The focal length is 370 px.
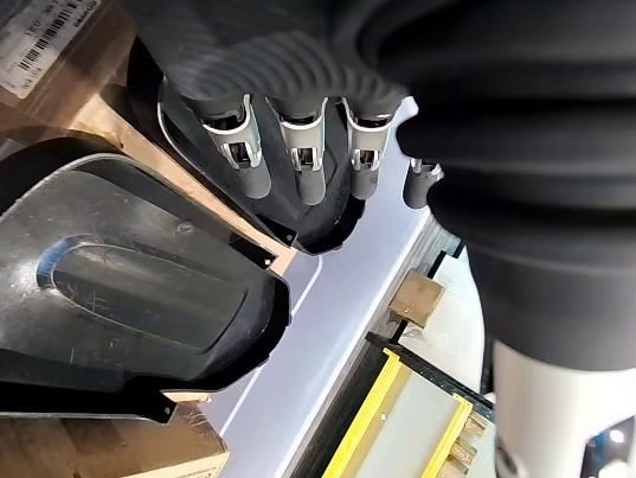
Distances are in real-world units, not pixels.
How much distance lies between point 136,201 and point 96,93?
0.232 ft

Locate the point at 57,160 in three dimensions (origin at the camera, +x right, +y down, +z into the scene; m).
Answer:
(-0.129, -0.038, 0.193)

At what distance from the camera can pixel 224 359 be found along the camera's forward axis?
0.385 meters

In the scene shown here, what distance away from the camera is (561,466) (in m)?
0.067

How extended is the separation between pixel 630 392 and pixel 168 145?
0.265 metres

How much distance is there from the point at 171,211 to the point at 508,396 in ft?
0.913

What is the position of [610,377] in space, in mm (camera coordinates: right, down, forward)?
(48, 23, 57)

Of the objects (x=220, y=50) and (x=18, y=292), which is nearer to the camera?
(x=220, y=50)

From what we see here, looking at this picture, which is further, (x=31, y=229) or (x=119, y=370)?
(x=119, y=370)

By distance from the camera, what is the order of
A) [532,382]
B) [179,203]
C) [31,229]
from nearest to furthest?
1. [532,382]
2. [31,229]
3. [179,203]

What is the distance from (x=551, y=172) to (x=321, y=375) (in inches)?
15.30

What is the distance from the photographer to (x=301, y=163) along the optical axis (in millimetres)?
164

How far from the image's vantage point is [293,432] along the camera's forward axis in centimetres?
38.7

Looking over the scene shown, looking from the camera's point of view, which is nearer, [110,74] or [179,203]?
[110,74]

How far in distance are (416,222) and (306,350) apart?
0.196m

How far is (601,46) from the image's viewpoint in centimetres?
4.2

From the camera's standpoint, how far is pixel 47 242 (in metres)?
0.246

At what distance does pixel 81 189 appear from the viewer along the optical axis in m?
0.250

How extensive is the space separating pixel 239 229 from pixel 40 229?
146mm

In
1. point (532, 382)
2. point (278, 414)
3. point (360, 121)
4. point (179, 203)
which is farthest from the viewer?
point (278, 414)

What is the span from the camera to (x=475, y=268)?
68 millimetres

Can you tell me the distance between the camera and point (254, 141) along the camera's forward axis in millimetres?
146

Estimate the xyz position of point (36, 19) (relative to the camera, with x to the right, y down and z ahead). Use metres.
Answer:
(-0.216, -0.167, 0.308)
